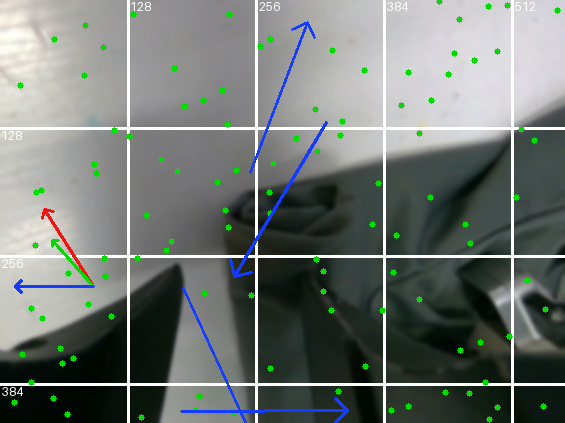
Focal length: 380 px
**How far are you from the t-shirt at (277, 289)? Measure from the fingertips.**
~1.8 cm

